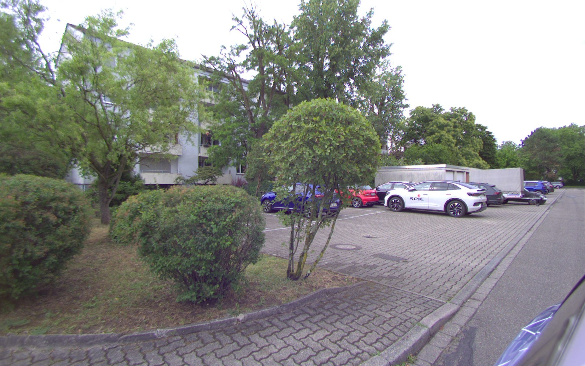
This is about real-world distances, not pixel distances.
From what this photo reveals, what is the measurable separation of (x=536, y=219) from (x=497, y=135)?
48571 millimetres

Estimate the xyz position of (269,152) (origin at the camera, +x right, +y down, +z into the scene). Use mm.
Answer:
(-303, -403, 4777)

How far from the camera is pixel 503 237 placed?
826cm

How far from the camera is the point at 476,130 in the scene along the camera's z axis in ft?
170

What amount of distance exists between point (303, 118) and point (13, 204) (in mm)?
3243

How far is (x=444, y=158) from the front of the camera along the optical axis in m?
38.1

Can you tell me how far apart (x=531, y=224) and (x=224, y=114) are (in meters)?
19.6

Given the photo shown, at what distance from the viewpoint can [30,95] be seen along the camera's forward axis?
6018 millimetres

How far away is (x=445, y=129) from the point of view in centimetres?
4536

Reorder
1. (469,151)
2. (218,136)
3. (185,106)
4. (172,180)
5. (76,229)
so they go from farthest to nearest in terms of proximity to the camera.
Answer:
(469,151)
(172,180)
(218,136)
(185,106)
(76,229)

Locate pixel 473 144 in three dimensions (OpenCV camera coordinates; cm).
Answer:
(2912, -524, 4750)

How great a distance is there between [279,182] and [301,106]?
1.28 m

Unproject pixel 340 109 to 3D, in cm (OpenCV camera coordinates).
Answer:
(70, -91, 407)

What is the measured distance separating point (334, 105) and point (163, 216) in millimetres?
2422

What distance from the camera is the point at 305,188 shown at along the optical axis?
467cm

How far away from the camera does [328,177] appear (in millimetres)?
4322

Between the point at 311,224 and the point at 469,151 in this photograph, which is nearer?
the point at 311,224

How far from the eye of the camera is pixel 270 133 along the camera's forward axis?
455 centimetres

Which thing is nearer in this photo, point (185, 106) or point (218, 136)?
point (185, 106)

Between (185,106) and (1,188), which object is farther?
(185,106)

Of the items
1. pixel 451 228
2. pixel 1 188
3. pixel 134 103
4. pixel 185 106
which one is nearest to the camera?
pixel 1 188

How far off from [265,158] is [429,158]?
126 feet

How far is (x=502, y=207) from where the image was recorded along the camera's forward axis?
58.9ft
